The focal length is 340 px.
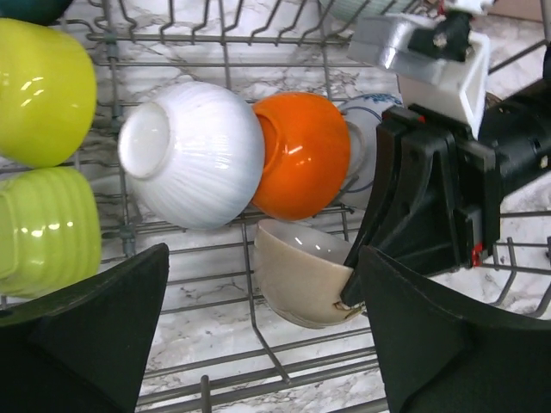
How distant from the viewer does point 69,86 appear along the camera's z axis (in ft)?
0.780

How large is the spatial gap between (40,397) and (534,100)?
0.265 meters

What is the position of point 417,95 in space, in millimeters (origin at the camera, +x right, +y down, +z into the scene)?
(83, -68, 198)

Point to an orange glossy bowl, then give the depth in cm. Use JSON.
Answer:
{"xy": [301, 155], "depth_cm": 25.9}

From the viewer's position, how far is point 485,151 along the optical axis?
169mm

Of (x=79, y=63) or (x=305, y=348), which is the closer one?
(x=79, y=63)

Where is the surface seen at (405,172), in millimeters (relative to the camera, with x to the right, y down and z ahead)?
(74, -22, 196)

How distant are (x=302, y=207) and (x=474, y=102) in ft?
0.479

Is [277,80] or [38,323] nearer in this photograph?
[38,323]

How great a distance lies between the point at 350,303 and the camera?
23.3 centimetres

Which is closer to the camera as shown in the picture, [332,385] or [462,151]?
[462,151]

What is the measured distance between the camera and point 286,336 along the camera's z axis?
37.1cm

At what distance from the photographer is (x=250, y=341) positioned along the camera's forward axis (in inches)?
14.23

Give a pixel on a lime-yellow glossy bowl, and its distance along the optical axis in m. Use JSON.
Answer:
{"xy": [43, 90], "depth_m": 0.224}

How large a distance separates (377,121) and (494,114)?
0.091 m

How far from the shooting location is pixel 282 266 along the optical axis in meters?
0.244

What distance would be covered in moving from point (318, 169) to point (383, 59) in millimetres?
111

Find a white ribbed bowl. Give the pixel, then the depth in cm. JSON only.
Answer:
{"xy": [194, 155], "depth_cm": 22.5}

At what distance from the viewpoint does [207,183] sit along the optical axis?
0.231 m

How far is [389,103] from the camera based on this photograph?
285mm
